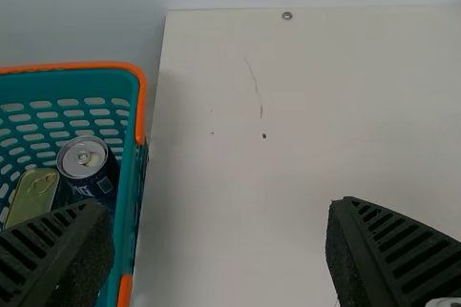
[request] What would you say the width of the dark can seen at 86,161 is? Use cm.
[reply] 5.3 cm.
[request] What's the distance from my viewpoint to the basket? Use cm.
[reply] 46.9 cm.
